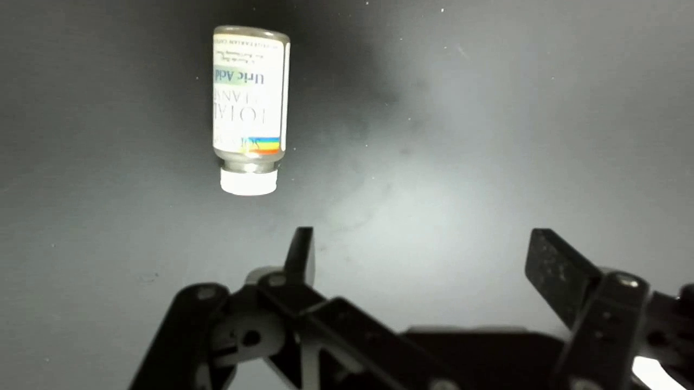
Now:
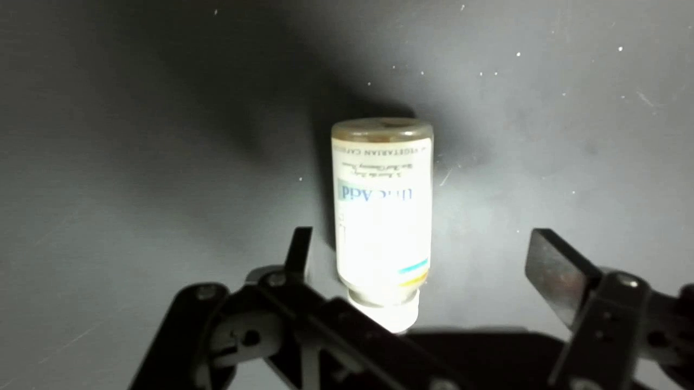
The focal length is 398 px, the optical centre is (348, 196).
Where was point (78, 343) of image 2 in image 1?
[3, 197]
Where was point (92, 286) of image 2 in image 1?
[20, 147]
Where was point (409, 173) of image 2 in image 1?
[261, 62]
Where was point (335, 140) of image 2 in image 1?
[214, 35]
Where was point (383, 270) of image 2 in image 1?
[240, 136]
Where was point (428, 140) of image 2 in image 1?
[281, 43]
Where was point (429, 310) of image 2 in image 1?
[297, 203]
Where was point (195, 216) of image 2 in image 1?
[111, 98]
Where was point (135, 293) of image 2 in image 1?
[55, 158]
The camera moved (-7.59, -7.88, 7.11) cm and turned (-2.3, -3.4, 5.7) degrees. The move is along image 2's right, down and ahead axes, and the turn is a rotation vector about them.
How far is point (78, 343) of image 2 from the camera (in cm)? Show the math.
Same point in image 1: (3, 197)
Lens distortion: small
Corrected for the turn = (3, 197) rotated by (2.3, 3.4, -5.7) degrees = (44, 213)
Parallax in y = 213 - 343 = -130 px
Pixels from centre = 213 - 196 = 17 px
Depth = (focal length · move down - pixels from centre · move ahead) / parallax = (398 · (-7.88) - 17 · 7.11) / (-130) = (-3136.24 - 120.87) / (-130) = -3257.11 / (-130) = 25.1 cm
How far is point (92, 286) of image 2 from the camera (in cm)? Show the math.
Same point in image 1: (20, 147)
Lens distortion: small
Corrected for the turn = (20, 147) rotated by (2.3, 3.4, -5.7) degrees = (53, 164)
Parallax in y = 164 - 286 = -122 px
Pixels from centre = 164 - 196 = -32 px
Depth = (focal length · move down - pixels from centre · move ahead) / parallax = (398 · (-7.88) - (-32) · 7.11) / (-122) = (-3136.24 - (-227.52)) / (-122) = -2908.72 / (-122) = 23.8 cm
